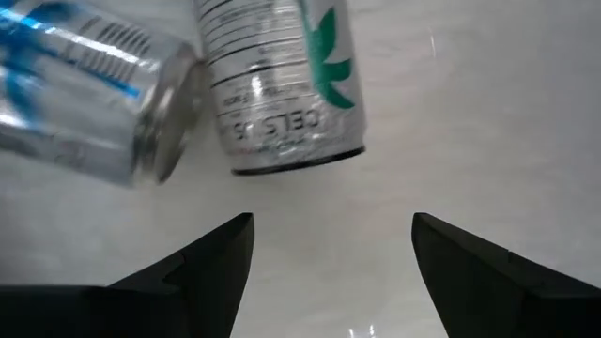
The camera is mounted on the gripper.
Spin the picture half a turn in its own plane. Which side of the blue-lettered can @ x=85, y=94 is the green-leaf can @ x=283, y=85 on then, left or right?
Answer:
left
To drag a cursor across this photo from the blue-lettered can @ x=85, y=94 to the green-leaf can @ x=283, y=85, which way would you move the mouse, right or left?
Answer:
right
